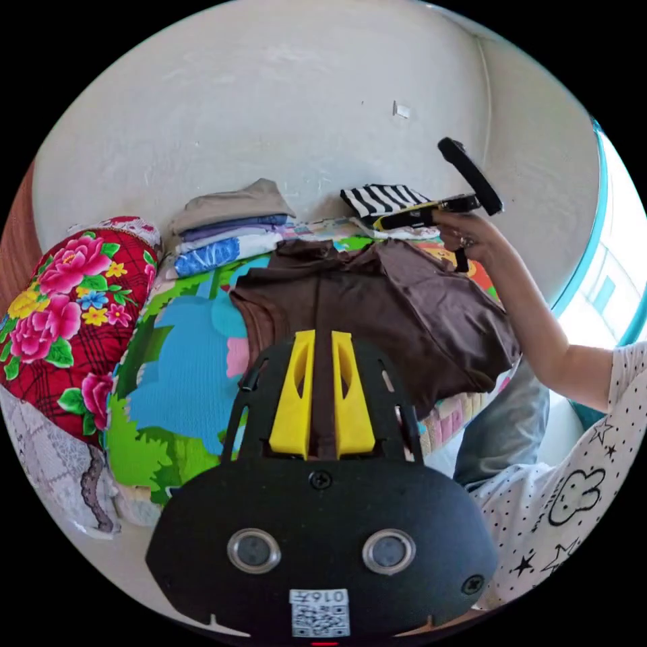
> Find the depth of point x=346, y=406.
0.074 m
> Camera distance of point x=341, y=172?
0.822 m
> Please tell me the depth of point x=460, y=185 as seen from the camera.
1.061 m
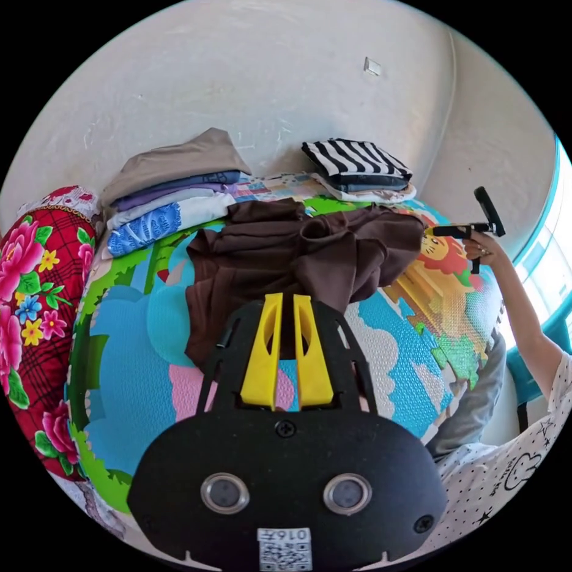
> Find the depth of point x=322, y=388.
0.062 m
> Camera distance of point x=248, y=259?
0.352 m
> Please tell me the depth of point x=186, y=273 as seen from the camera.
0.345 m
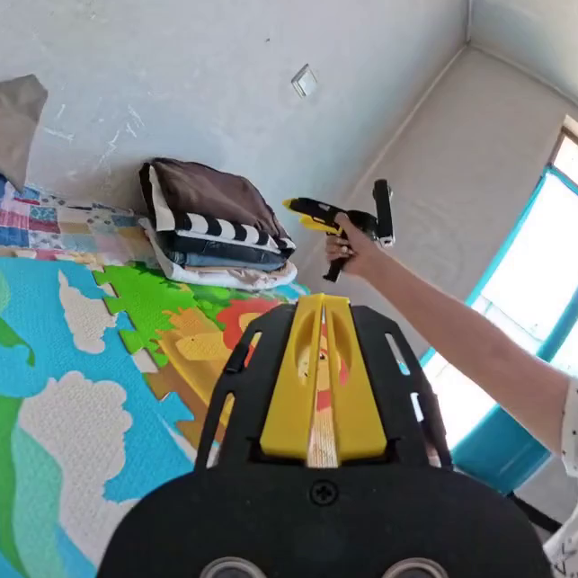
> Find the depth of point x=245, y=286.
0.711 m
> Camera distance of point x=206, y=346?
0.424 m
> Please tell me the depth of point x=155, y=196 as seen from the camera.
0.531 m
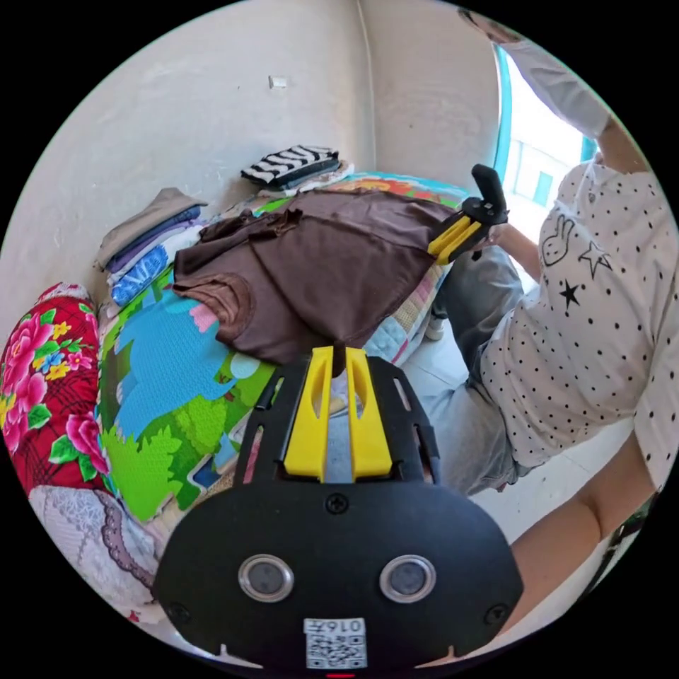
> Find the depth of point x=211, y=192.
0.706 m
> Camera distance of point x=494, y=389?
0.330 m
> Please tell me the depth of point x=207, y=262 as seen from the camera.
0.408 m
